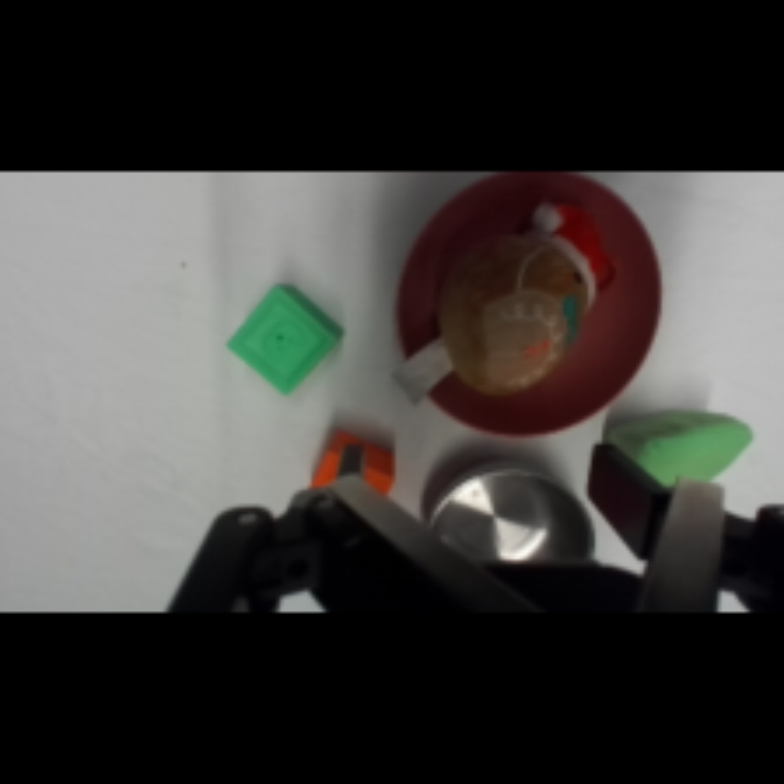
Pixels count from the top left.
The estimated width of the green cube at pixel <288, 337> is 0.06m.
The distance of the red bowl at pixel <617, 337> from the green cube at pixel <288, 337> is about 0.24m.
